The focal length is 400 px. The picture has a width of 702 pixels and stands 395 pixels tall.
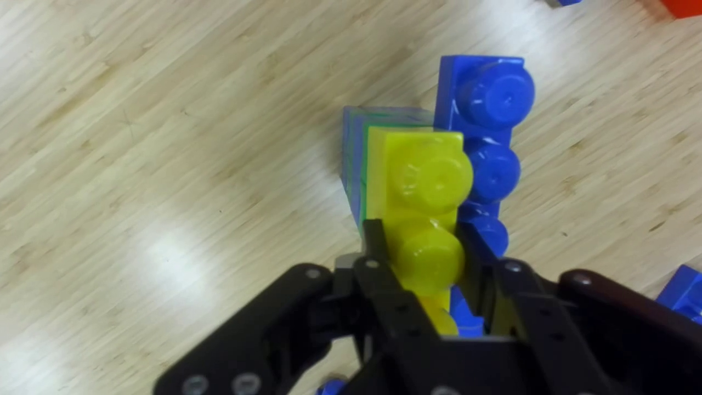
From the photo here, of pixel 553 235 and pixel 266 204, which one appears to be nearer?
pixel 266 204

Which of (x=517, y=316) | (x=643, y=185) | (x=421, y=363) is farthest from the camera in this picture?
(x=643, y=185)

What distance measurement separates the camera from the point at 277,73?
0.305 metres

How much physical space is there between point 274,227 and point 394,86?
15.3 cm

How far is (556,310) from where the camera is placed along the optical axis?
97mm

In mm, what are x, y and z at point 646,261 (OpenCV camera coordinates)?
(286, 60, 389)

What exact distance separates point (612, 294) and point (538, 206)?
10.54 inches

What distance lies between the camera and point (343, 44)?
0.303m

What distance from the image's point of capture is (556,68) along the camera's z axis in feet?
1.069

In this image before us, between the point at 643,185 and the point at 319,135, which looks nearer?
the point at 319,135

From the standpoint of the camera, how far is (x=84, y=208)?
1.060ft

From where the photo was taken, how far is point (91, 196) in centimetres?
32.0

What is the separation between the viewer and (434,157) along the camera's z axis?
6.01 inches

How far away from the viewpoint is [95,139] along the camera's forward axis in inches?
12.10

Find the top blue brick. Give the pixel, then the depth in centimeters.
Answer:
(491, 170), 17.4 centimeters

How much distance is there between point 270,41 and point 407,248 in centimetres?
21.4

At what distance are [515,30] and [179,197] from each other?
11.72 inches

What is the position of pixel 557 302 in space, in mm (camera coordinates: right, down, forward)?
(52, 26, 101)
